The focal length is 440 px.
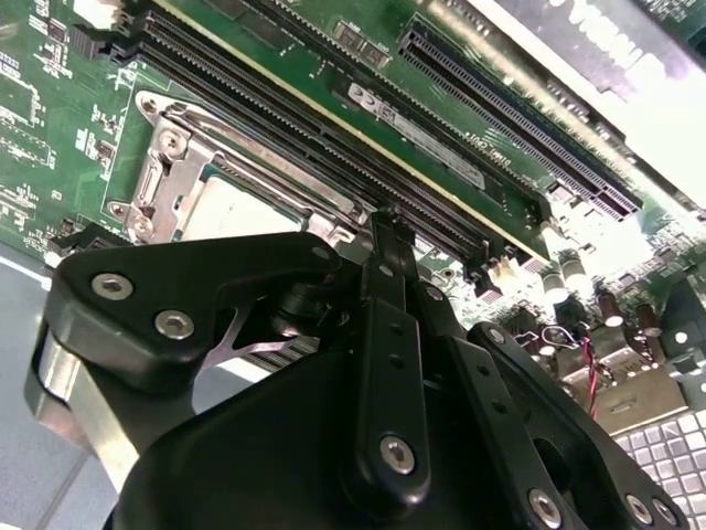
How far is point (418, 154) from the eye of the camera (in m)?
0.12

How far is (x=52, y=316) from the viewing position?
2.81 inches

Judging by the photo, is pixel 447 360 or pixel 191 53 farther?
pixel 191 53

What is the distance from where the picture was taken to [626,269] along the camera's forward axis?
0.529 feet

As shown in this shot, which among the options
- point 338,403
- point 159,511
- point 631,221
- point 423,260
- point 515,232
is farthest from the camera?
point 423,260

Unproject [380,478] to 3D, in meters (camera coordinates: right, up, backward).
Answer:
(0.004, -0.030, -0.060)

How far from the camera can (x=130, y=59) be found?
5.01 inches

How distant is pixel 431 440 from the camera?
7.9cm

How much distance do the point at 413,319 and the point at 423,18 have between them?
0.08m

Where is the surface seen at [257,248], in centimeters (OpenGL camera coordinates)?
(-2.2, 0.3, -10.4)

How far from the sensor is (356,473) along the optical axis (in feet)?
0.20

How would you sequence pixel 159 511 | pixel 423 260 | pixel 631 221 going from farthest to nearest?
pixel 423 260, pixel 631 221, pixel 159 511

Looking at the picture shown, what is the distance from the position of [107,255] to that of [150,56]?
82mm

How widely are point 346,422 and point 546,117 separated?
0.11 metres

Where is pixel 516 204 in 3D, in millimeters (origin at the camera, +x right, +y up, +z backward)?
(51, 18, -135)

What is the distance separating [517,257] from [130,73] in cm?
14.1

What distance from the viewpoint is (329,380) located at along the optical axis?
0.269 feet

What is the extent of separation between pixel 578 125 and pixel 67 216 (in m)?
0.20

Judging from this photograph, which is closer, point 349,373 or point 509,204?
point 349,373

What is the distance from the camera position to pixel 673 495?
146 millimetres

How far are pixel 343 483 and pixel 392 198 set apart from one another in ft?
0.35

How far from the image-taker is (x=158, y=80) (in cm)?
14.2

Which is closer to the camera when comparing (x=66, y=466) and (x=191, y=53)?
(x=191, y=53)
